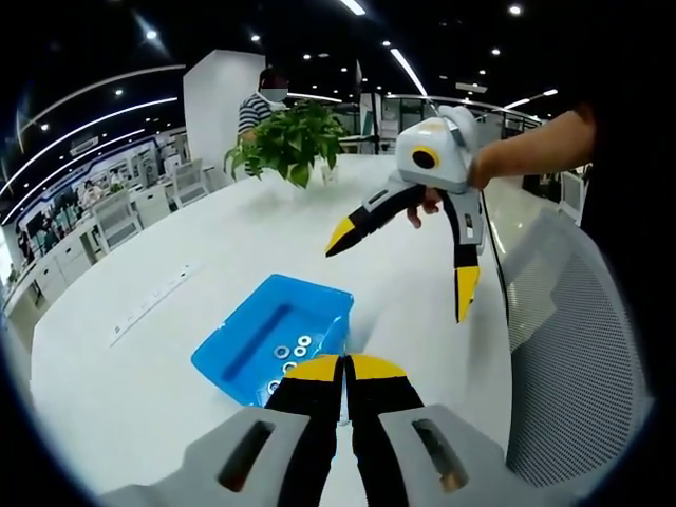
Prompt: Does this frame include the container?
Response: Yes

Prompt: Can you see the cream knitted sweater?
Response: No

